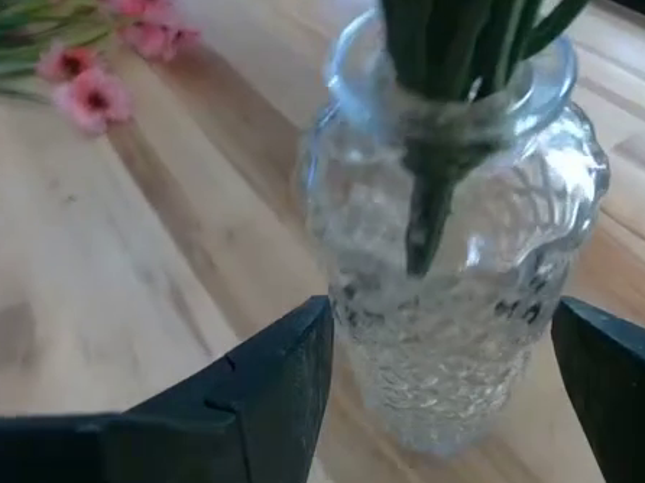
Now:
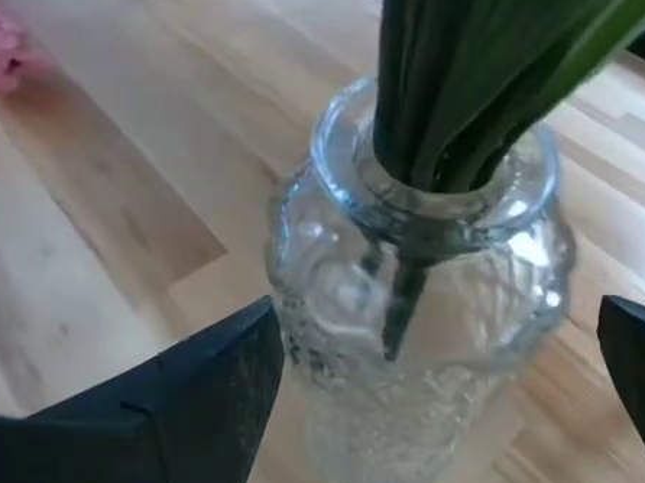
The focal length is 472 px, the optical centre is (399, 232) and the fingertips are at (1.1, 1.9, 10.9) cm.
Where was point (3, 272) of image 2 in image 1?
[185, 198]
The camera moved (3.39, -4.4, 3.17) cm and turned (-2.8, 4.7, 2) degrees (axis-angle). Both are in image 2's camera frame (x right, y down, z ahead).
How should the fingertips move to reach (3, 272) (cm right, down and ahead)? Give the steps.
Match in image 1: (185, 198)
Lens distortion: small
With the camera's turn undone = (185, 198) rotated by (2.8, -4.7, -2) degrees = (134, 181)
Shift in x = 134 − 3 = 131 px
Pixels from centre = 134 − 399 = -265 px
Depth = (focal length × move right − pixels from centre × move ahead) ÷ shift = (472 × 3.39 − (-265) × 3.17) ÷ 131 = (1600.08 − (-840.05)) ÷ 131 = 2440.13 ÷ 131 = 18.6 cm
Right of the camera ≈ -15.8 cm
Down from the camera ≈ 1.6 cm
Offset = (right, down, depth) − fingertips = (-15.8, 1.6, 18.6) − (1.1, 1.9, 10.9) = (-16.9, -0.3, 7.7) cm
Would closing now pinch that exact spot? no
